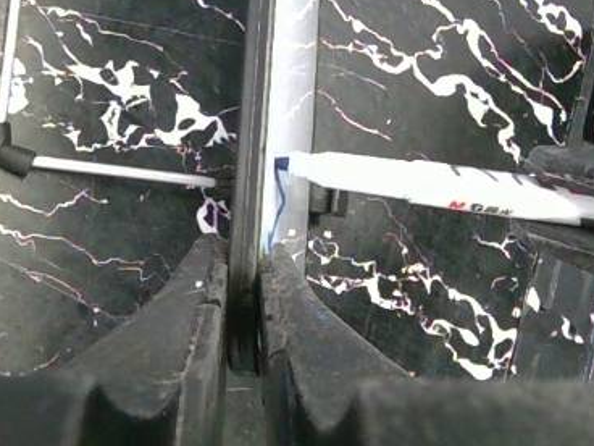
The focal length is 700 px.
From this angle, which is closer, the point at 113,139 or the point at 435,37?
the point at 113,139

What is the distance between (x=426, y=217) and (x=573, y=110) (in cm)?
16.3

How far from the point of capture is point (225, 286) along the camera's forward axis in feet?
0.37

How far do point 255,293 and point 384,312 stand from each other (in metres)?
0.27

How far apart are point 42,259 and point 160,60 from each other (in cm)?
10.9

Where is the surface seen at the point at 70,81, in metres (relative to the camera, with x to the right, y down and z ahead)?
(-0.102, -0.064, 0.305)

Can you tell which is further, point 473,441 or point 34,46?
point 34,46

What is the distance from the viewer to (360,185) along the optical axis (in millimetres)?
159

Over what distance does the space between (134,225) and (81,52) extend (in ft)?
0.27

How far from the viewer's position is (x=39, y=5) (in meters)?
0.30

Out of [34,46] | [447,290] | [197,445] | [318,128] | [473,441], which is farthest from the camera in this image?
[447,290]

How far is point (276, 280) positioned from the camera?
0.11m

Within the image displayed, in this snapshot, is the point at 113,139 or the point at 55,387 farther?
the point at 113,139

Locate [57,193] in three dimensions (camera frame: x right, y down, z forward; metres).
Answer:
(-0.104, -0.013, 0.297)

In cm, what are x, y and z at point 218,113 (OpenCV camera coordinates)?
(-3.9, -5.4, 34.3)

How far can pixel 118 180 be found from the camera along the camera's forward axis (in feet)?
1.02

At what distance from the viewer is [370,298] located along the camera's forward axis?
0.38 meters

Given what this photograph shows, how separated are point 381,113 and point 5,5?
0.681ft

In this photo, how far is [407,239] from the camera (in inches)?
15.66

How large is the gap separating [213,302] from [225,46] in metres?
0.27

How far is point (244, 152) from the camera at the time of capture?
0.421 ft

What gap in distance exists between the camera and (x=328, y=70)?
0.38m

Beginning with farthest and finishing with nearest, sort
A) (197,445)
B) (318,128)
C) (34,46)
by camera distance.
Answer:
(318,128) > (34,46) > (197,445)
